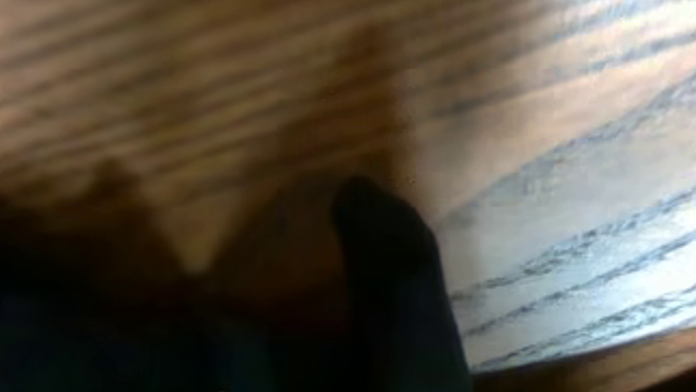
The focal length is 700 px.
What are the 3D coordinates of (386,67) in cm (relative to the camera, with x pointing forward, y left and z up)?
(12.0, -0.7, 2.2)

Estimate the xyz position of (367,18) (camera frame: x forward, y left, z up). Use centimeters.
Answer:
(11.6, -0.3, 3.0)

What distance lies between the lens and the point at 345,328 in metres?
0.144

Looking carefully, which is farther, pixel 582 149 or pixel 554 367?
pixel 554 367

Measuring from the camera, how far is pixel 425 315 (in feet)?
0.409

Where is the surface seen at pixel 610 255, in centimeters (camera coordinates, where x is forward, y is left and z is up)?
(12.8, -5.0, -1.1)

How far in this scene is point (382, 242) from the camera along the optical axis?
13.0 centimetres

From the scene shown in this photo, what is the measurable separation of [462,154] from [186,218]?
55 mm

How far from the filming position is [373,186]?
13.0cm

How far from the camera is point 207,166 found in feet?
0.439

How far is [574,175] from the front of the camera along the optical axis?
12.2 centimetres

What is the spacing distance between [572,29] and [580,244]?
41mm

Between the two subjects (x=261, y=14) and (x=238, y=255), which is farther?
(x=238, y=255)

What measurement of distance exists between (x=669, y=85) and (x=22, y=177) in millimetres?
121

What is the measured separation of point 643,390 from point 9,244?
0.133 meters

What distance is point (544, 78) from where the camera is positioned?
0.379ft

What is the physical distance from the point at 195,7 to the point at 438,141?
0.156 ft

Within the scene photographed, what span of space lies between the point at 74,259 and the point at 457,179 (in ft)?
0.262

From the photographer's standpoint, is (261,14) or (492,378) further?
(492,378)

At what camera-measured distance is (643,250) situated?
12.7 cm

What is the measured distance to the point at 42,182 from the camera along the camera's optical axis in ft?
0.463
